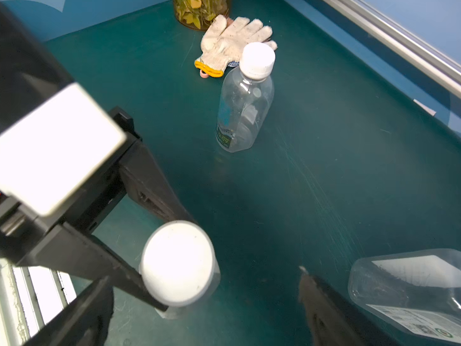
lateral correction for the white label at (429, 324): Right
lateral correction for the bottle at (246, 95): Right
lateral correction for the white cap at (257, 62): Right
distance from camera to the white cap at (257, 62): 10 inches
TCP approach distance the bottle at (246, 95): 9 inches
